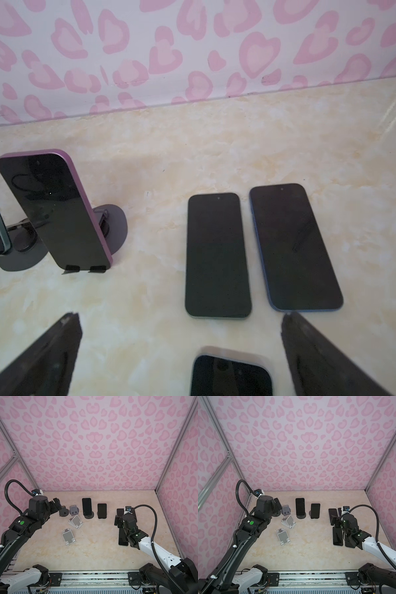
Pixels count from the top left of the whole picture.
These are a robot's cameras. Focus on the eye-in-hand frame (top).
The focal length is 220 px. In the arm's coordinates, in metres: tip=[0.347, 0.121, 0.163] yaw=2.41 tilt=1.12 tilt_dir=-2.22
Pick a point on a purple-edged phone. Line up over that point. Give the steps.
Purple-edged phone: pixel (56, 208)
Going straight down, the gripper lands at: (203, 354)
Error right in the image ≈ -0.132 m
Error up in the image ≈ 0.111 m
Image right, in the arm's axes = (cos(yaw), sin(yaw)) = (cos(2.41), sin(2.41)) = (-0.744, 0.668)
Image up, in the arm's axes = (-sin(yaw), cos(yaw)) = (-0.668, -0.744)
Move = error right × image right + error up × image up = -0.132 × (-0.744, 0.668) + 0.111 × (-0.668, -0.744) = (0.024, -0.171) m
New position = tip + move = (0.347, 0.121) + (0.024, -0.171) = (0.371, -0.050) m
Distance to move = √(0.024² + (-0.171)²) = 0.173 m
Already lined up (within 0.02 m)? 0.173 ≥ 0.02, so no
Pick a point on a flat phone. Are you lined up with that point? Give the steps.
Flat phone: pixel (231, 375)
Going straight down, the gripper lands at: (203, 354)
Error right in the image ≈ 0.025 m
Error up in the image ≈ -0.015 m
Image right, in the arm's axes = (cos(yaw), sin(yaw)) = (cos(2.41), sin(2.41)) = (-0.744, 0.668)
Image up, in the arm's axes = (-sin(yaw), cos(yaw)) = (-0.668, -0.744)
Move = error right × image right + error up × image up = 0.025 × (-0.744, 0.668) + (-0.015) × (-0.668, -0.744) = (-0.009, 0.028) m
New position = tip + move = (0.347, 0.121) + (-0.009, 0.028) = (0.338, 0.149) m
Distance to move = √((-0.009)² + 0.028²) = 0.029 m
Lined up (within 0.02 m)? 0.029 ≥ 0.02, so no
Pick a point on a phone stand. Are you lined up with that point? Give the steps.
Phone stand: pixel (116, 223)
Going straight down, the gripper lands at: (203, 354)
Error right in the image ≈ -0.114 m
Error up in the image ≈ 0.150 m
Image right, in the arm's axes = (cos(yaw), sin(yaw)) = (cos(2.41), sin(2.41)) = (-0.744, 0.668)
Image up, in the arm's axes = (-sin(yaw), cos(yaw)) = (-0.668, -0.744)
Move = error right × image right + error up × image up = -0.114 × (-0.744, 0.668) + 0.150 × (-0.668, -0.744) = (-0.015, -0.188) m
New position = tip + move = (0.347, 0.121) + (-0.015, -0.188) = (0.332, -0.067) m
Distance to move = √((-0.015)² + (-0.188)²) = 0.189 m
Lined up (within 0.02 m)? 0.189 ≥ 0.02, so no
